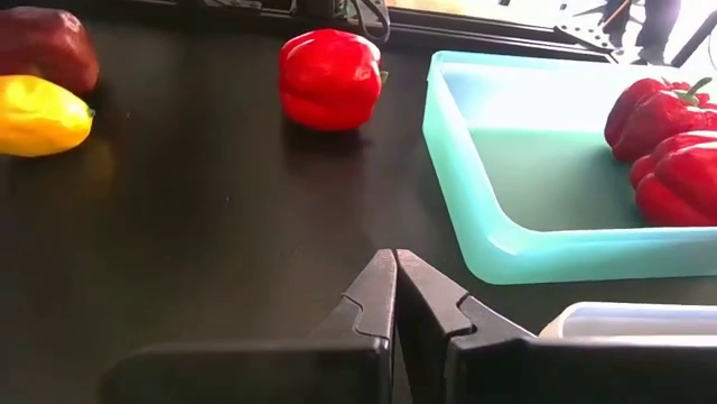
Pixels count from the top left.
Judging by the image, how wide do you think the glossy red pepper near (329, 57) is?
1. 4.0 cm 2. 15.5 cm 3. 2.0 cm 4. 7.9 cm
4. 7.9 cm
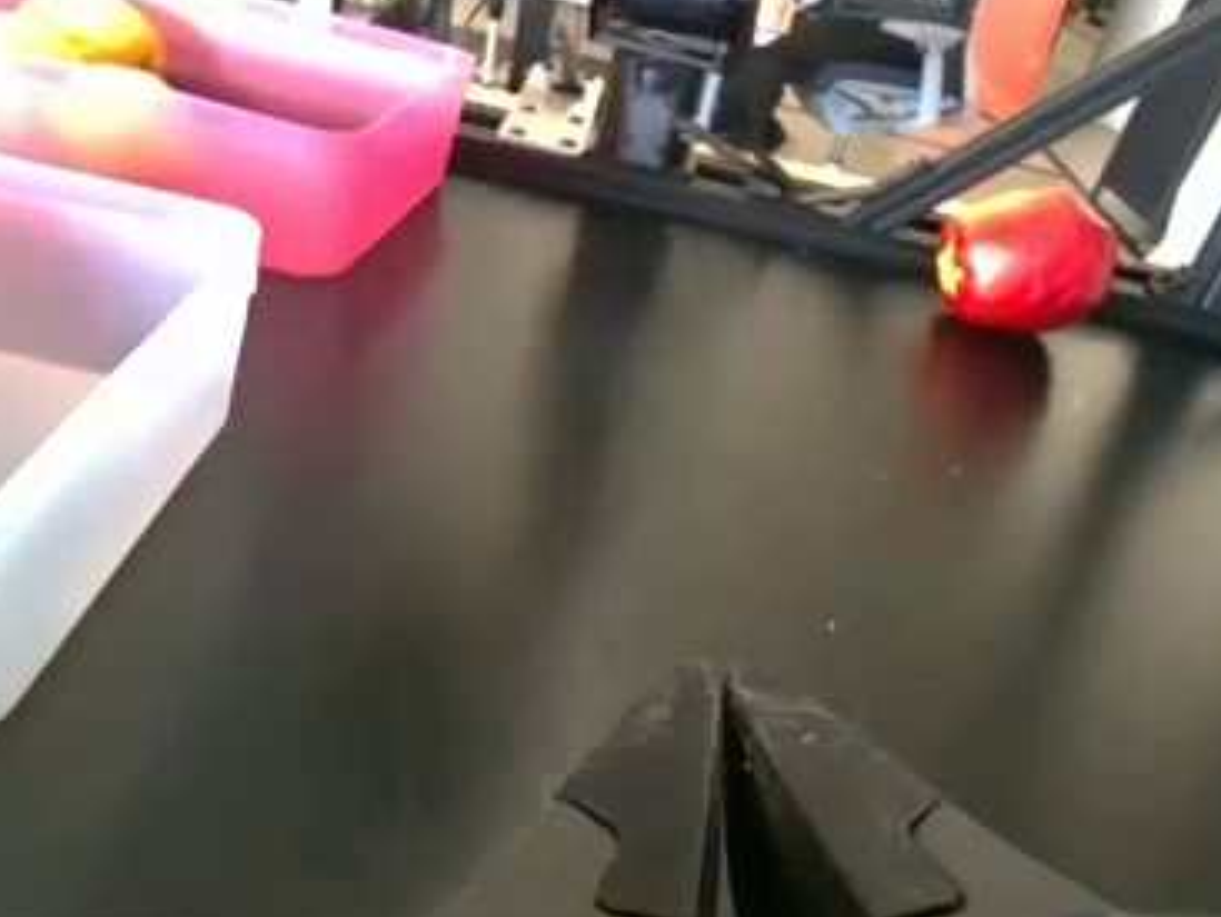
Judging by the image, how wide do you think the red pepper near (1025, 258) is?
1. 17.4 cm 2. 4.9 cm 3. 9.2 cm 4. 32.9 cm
3. 9.2 cm
